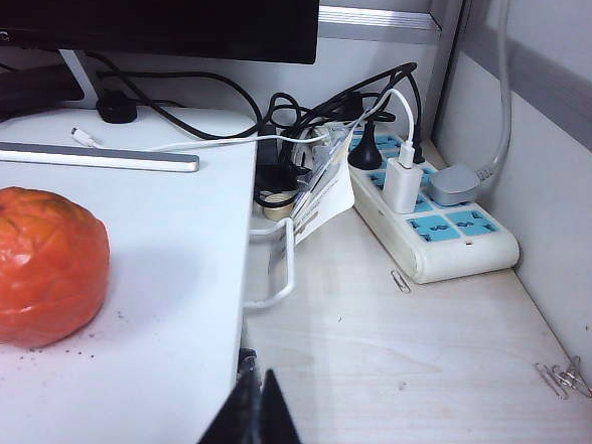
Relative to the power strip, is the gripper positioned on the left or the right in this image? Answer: left
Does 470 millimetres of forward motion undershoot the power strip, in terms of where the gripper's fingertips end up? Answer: no
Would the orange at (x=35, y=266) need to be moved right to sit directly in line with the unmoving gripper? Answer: yes
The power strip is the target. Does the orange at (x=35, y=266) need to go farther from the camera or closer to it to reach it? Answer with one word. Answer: farther
